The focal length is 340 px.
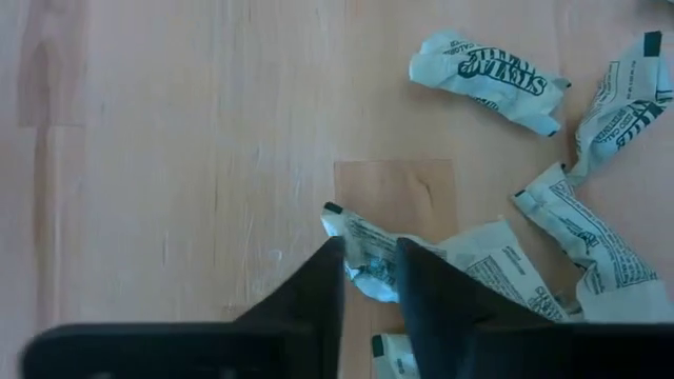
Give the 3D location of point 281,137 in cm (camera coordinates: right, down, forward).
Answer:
(-2.1, -2.0, 12.1)

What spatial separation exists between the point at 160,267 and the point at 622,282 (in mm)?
148

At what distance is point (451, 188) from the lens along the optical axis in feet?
0.396

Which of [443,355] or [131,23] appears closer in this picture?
[443,355]

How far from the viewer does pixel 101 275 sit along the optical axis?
0.371 feet

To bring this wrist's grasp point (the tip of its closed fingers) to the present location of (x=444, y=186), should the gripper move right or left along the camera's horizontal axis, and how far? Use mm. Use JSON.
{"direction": "right", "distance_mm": 27}

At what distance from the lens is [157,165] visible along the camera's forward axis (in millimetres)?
118

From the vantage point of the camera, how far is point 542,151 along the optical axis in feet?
0.406

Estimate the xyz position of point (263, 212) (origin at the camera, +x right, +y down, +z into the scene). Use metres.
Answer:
(-0.026, 0.006, 0.118)

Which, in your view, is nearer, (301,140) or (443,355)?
(443,355)

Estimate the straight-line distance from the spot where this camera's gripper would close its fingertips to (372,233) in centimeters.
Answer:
0.8

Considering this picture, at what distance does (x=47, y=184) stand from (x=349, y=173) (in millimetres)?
103

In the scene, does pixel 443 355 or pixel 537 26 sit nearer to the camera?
pixel 443 355

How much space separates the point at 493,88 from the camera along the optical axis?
0.380 feet

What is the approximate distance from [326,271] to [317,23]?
0.093 meters

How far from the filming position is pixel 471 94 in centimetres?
11.9

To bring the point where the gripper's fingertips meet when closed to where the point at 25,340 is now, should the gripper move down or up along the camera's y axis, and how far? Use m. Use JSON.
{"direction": "down", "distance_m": 0.029}

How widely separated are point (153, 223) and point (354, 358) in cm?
8.2

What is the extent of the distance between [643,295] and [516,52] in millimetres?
91

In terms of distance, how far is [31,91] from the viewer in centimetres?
11.8

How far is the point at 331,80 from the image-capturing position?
123 mm

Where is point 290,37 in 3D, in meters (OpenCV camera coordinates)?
(-0.018, -0.057, 0.124)

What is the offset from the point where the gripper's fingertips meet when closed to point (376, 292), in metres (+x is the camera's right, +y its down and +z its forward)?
(0.002, 0.013, 0.002)

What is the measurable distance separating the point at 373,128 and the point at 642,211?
0.103 m

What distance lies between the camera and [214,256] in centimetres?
11.5
